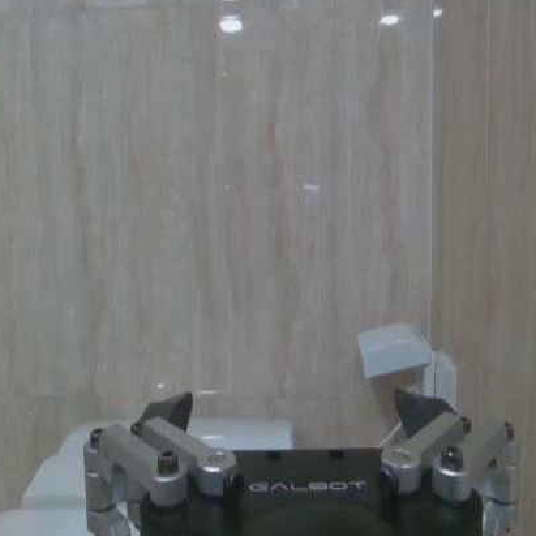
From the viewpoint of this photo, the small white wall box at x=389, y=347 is 0.682 meters away.
